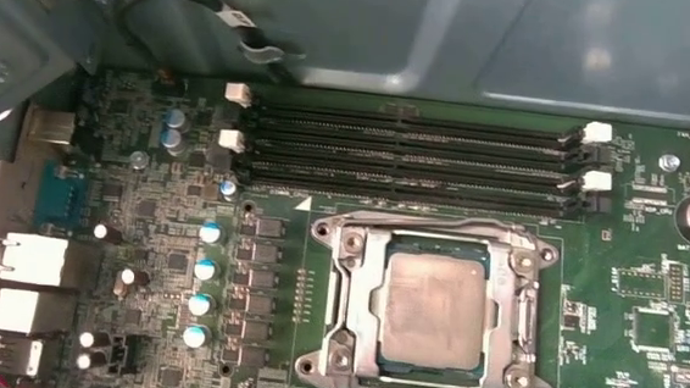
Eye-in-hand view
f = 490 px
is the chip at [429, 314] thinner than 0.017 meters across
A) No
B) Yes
A)
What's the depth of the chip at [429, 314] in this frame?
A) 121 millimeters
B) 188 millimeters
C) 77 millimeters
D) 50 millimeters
B)
